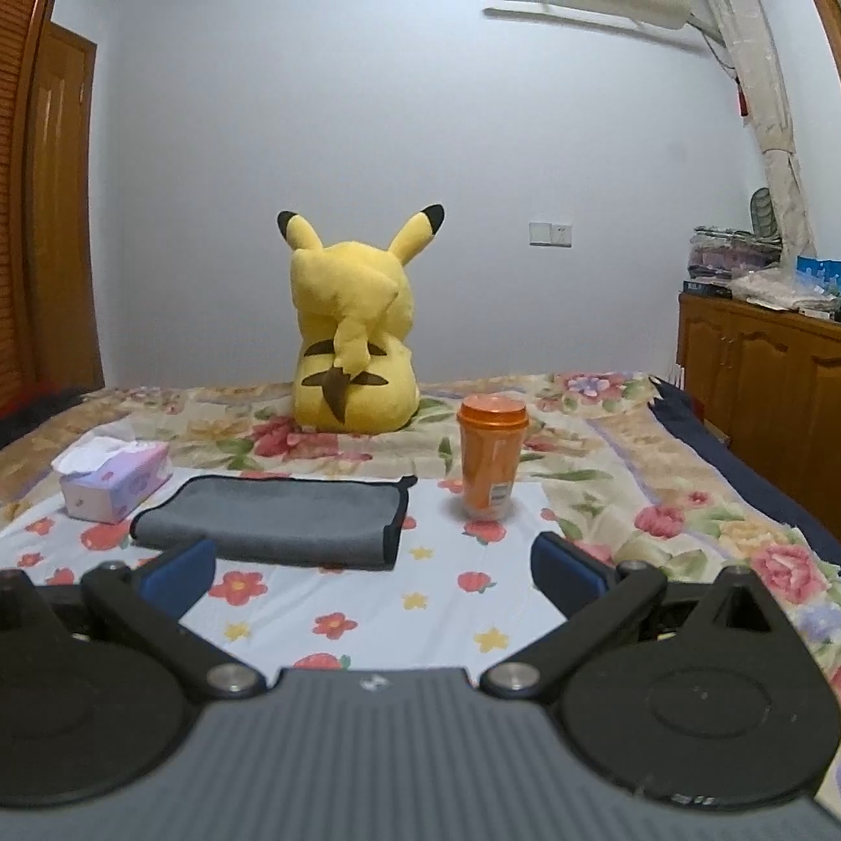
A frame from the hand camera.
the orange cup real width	0.065 meters
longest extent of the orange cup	0.144 meters
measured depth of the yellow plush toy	0.795 meters
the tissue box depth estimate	0.515 meters
